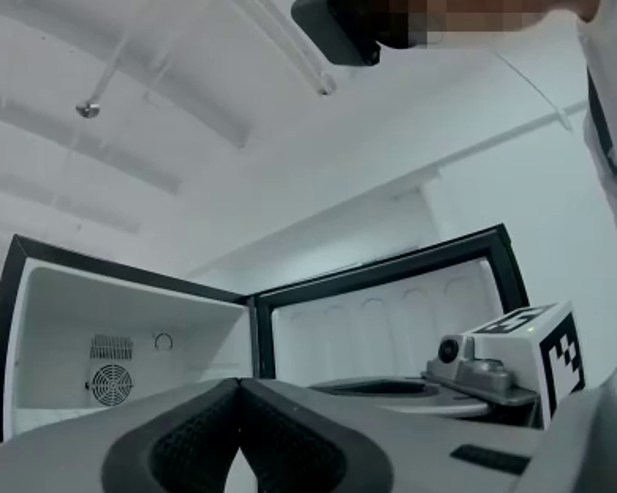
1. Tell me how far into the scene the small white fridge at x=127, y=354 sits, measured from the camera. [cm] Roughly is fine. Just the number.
38
